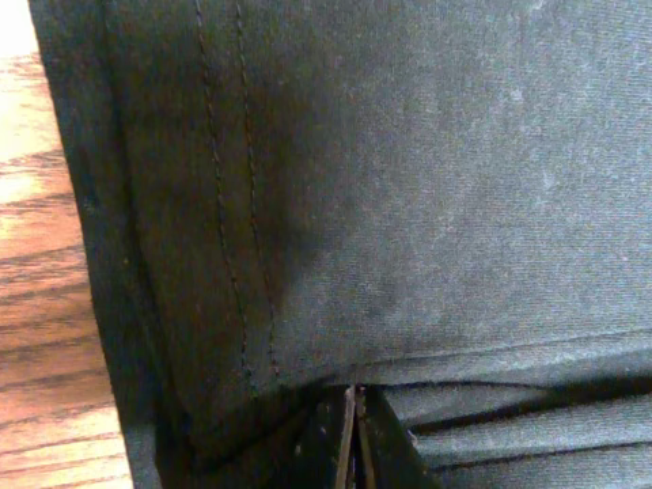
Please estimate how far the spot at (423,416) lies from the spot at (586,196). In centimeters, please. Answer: 6 cm
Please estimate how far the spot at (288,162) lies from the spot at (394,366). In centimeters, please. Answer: 5 cm
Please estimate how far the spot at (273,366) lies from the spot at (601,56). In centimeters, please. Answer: 9 cm
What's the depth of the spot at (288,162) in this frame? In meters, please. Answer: About 0.09 m from the camera.
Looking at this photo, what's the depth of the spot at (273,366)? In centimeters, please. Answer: About 9 cm.
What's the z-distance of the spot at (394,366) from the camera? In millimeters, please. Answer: Close to 99 mm.
